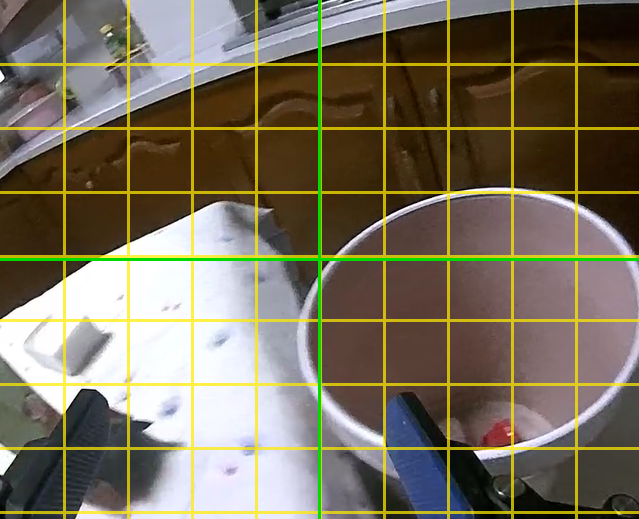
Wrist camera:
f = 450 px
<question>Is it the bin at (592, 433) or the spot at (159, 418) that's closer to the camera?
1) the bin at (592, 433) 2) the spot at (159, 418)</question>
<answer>1</answer>
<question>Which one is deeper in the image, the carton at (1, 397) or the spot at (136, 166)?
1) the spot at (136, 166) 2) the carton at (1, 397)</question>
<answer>1</answer>
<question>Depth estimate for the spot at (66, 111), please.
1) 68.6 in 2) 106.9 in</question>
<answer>1</answer>
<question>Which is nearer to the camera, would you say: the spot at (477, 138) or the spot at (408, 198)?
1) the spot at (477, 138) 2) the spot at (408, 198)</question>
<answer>1</answer>
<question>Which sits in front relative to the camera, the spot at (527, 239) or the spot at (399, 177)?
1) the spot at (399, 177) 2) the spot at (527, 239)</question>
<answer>2</answer>
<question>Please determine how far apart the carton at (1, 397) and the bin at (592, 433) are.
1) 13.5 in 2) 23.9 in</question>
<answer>1</answer>
